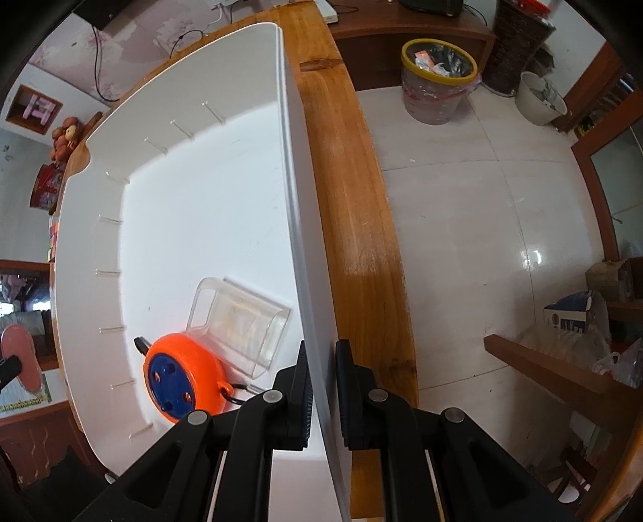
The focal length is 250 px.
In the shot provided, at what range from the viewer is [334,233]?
0.16 metres

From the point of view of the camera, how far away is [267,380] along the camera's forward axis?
0.17m

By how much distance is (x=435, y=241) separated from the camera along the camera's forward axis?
0.77 metres

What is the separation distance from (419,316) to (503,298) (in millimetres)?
334

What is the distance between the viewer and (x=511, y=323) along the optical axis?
708 mm

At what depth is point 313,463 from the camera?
0.15 metres

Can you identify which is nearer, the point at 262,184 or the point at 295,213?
the point at 295,213

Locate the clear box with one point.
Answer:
[240,325]

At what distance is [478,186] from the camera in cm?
73.7

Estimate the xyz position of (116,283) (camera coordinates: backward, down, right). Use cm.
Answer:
(-19.5, 0.0, -22.4)

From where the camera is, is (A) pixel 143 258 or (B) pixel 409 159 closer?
(A) pixel 143 258

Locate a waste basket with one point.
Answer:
(437, 80)

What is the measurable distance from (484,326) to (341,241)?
805mm

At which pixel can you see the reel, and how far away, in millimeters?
(181, 378), 142 millimeters

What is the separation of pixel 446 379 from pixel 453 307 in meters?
0.26

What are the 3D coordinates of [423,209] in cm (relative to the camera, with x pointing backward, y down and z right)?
(-77.6, -25.5, 33.6)

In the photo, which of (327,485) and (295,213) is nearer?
(295,213)

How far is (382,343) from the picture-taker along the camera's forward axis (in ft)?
0.51

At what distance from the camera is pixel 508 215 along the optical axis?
2.343 feet

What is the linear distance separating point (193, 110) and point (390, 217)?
0.627 ft
